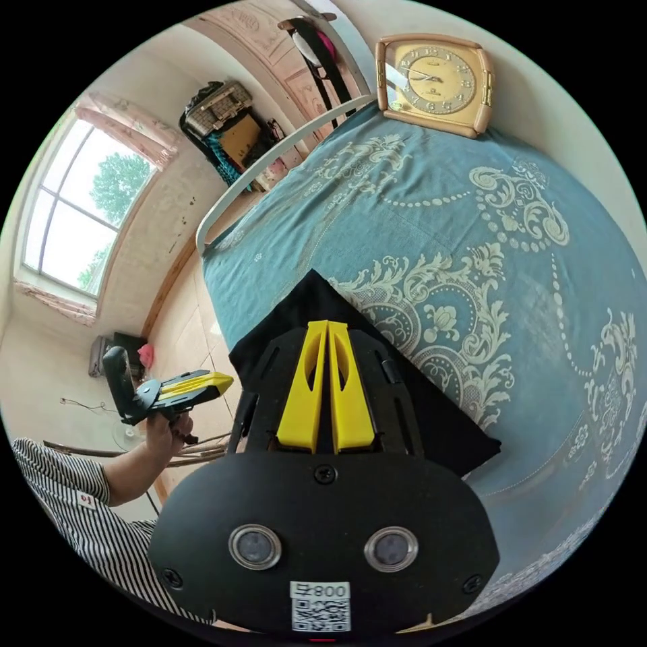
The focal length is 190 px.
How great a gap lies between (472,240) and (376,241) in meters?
0.192

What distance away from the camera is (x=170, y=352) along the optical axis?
83.42 inches

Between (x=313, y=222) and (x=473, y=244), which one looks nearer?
(x=473, y=244)

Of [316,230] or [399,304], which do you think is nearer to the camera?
[399,304]

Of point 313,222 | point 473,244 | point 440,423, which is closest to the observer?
point 440,423

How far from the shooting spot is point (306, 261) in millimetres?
420

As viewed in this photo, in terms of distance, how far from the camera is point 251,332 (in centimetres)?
35.6

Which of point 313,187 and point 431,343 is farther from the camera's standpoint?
point 313,187

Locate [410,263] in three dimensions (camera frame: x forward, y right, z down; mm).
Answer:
(313, 155, -118)

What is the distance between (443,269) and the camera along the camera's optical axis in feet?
0.932

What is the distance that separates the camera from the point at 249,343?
0.353 meters

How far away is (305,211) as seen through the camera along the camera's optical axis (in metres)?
0.465

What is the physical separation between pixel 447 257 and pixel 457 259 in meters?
0.018

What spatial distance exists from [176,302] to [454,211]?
331.2cm

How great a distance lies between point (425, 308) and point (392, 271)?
9.1 cm

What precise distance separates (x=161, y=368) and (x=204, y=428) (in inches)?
64.94

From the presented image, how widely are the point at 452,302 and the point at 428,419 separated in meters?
0.188

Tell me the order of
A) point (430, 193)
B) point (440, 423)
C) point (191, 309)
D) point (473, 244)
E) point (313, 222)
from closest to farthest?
point (440, 423)
point (473, 244)
point (430, 193)
point (313, 222)
point (191, 309)

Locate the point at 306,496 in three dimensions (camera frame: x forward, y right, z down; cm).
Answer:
(4.0, -0.5, 4.6)

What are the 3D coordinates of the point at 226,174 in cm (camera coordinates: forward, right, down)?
(173.8, -127.9, -196.7)

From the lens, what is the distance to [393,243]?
33.7cm

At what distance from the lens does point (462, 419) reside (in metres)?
0.205

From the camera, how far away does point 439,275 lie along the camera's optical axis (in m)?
0.286
